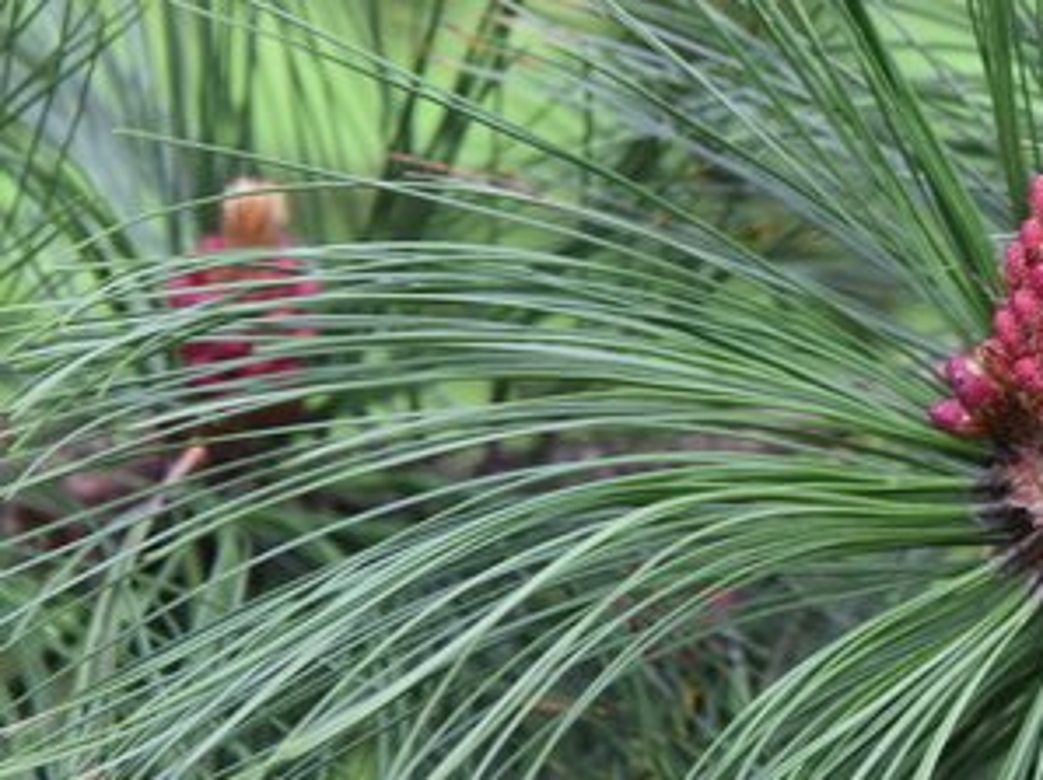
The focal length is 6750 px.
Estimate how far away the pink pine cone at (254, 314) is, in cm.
125.0
